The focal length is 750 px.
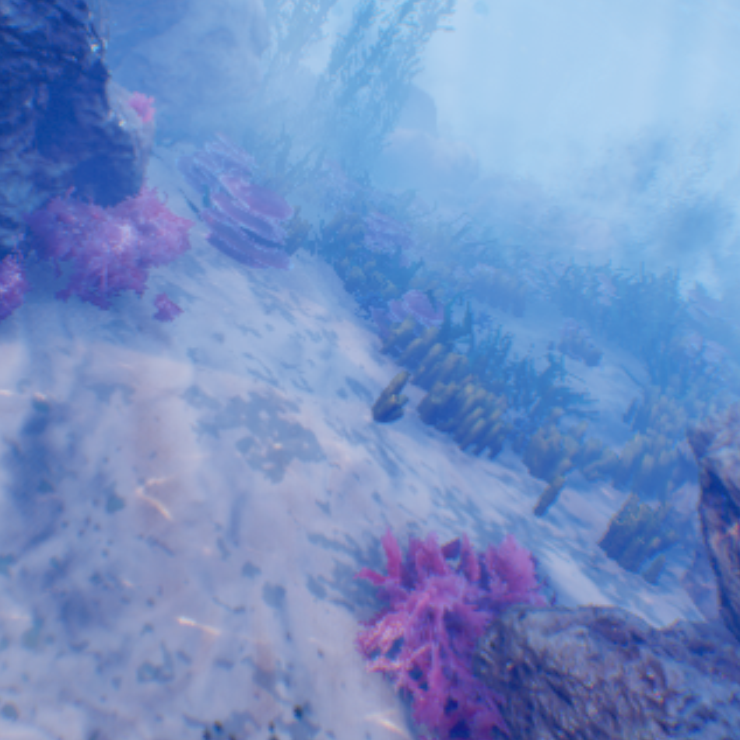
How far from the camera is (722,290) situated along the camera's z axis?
2028cm

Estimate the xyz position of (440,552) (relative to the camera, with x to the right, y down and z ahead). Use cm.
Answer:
(57, 150, 666)

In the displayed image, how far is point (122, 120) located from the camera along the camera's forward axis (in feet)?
25.0

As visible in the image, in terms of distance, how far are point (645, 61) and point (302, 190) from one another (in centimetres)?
5736

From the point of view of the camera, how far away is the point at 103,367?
697 centimetres

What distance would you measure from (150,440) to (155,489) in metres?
0.53

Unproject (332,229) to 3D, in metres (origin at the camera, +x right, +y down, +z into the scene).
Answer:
(-0.70, -2.55, 13.07)

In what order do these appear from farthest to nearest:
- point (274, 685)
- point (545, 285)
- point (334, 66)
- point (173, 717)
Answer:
1. point (334, 66)
2. point (545, 285)
3. point (274, 685)
4. point (173, 717)

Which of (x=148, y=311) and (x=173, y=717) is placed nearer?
(x=173, y=717)

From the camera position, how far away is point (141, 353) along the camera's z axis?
24.2 ft

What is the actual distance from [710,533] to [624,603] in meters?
2.05

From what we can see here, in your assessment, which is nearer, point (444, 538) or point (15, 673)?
point (15, 673)

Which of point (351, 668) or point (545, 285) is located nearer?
point (351, 668)

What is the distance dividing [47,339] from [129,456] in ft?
4.77

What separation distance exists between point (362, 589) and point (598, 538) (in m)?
3.81

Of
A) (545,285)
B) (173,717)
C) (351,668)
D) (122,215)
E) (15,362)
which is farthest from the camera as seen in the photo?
(545,285)

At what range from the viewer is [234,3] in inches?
498

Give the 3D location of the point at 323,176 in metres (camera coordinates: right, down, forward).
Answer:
(-1.10, -4.46, 16.53)

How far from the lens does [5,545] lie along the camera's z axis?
17.6 ft

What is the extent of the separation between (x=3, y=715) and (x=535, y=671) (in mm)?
3501

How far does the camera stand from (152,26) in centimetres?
1108

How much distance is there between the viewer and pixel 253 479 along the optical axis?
6.91 m

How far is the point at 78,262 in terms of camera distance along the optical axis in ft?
24.5
